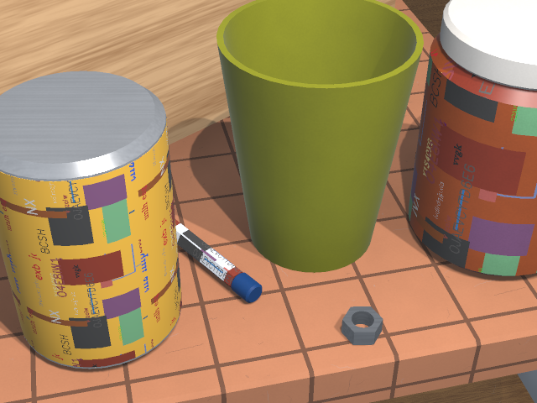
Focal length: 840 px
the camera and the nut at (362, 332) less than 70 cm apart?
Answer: yep
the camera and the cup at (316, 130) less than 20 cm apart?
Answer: nope
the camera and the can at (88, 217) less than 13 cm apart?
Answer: nope
